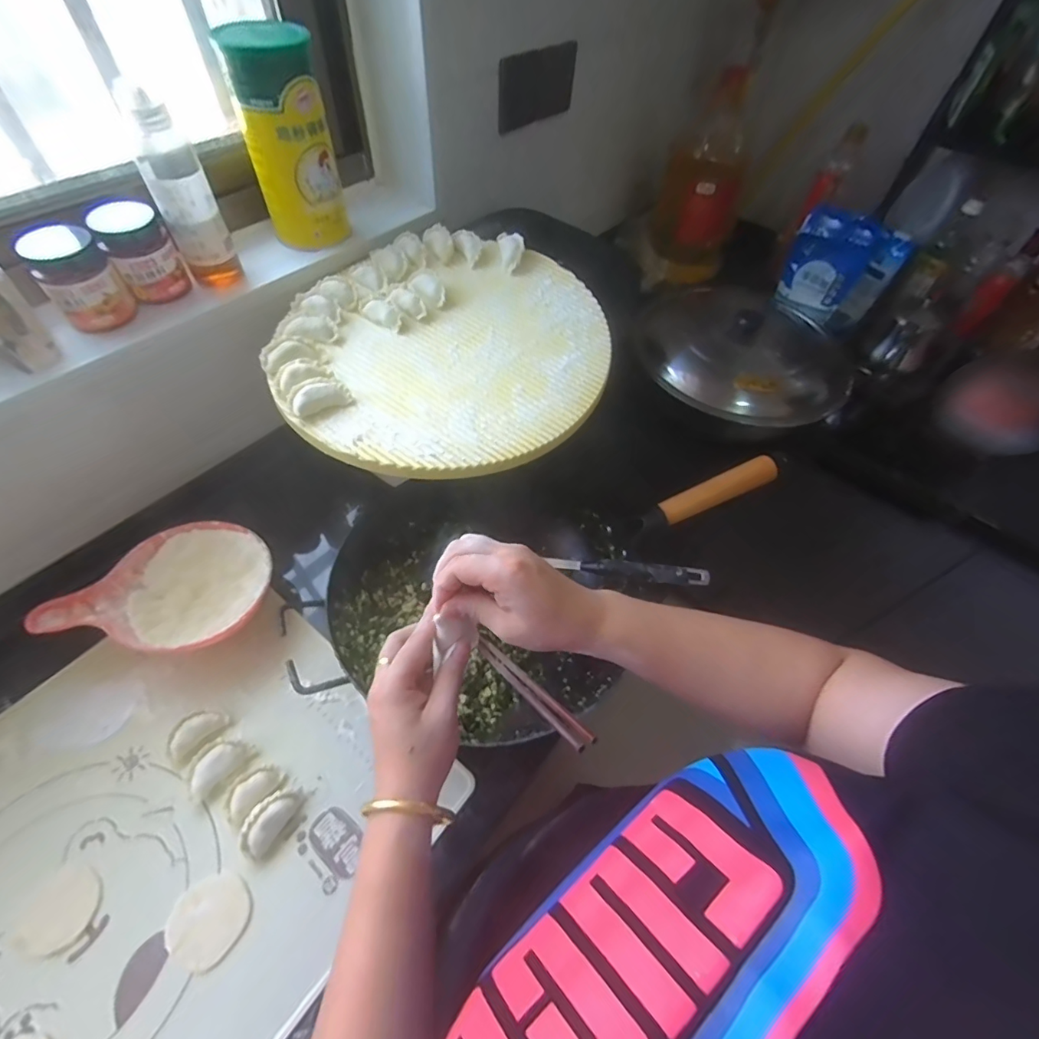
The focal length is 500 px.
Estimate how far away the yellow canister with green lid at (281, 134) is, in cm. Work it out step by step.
Endpoints: (255, 19), (327, 247)
Actual size ≈ 29.9 cm
Size in pixels = √((327 - 255)² + (247 - 19)²) = 239 px
Distance from the camera = focal length × actual size / size in pixels = 500 × 29.9 / 239 = 62.6 cm
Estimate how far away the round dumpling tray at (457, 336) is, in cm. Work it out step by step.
Endpoints: (261, 352), (611, 352)
Actual size ≈ 41.5 cm
Size in pixels = 611 - 261 = 350 px
Distance from the camera = focal length × actual size / size in pixels = 500 × 41.5 / 350 = 59.3 cm
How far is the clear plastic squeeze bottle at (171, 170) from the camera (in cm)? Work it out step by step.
Endpoints: (131, 80), (224, 288)
Actual size ≈ 25.3 cm
Size in pixels = √((224 - 131)² + (288 - 80)²) = 228 px
Distance from the camera = focal length × actual size / size in pixels = 500 × 25.3 / 228 = 55.5 cm
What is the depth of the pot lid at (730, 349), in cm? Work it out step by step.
Endpoints: (635, 322), (850, 393)
Actual size ≈ 35.6 cm
Size in pixels = √((850 - 635)² + (393 - 322)²) = 226 px
Distance from the camera = focal length × actual size / size in pixels = 500 × 35.6 / 226 = 78.8 cm
